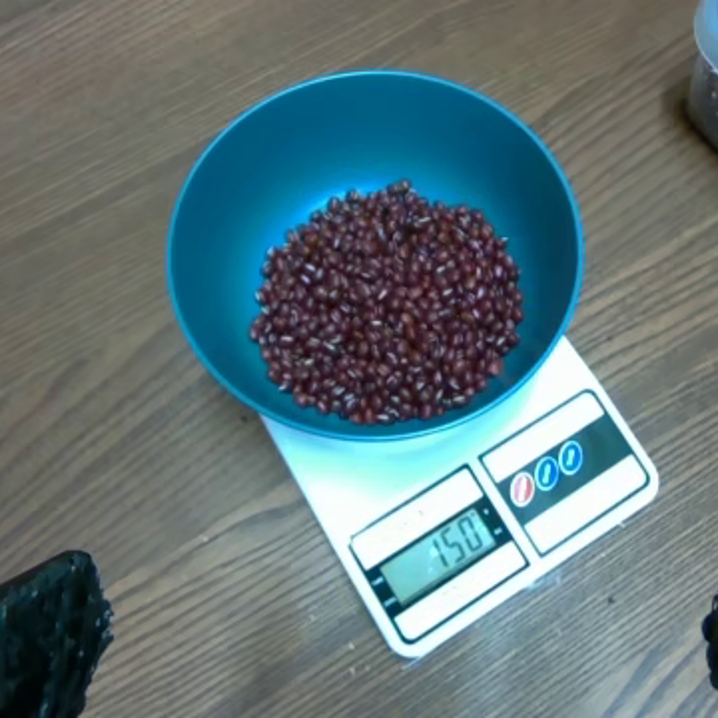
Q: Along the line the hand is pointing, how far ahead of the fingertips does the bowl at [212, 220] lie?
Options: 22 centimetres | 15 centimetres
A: 22 centimetres
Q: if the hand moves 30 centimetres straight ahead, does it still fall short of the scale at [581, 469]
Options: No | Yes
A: No
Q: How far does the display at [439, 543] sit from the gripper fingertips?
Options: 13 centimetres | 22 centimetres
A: 22 centimetres
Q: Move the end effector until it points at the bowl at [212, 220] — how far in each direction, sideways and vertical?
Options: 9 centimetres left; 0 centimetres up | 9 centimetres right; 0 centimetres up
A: 9 centimetres left; 0 centimetres up
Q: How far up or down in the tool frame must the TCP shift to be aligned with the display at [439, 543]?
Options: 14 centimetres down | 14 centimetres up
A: 14 centimetres down
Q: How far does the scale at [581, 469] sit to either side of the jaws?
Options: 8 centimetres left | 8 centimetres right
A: 8 centimetres right
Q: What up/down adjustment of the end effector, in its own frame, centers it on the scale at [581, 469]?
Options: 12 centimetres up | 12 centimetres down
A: 12 centimetres down
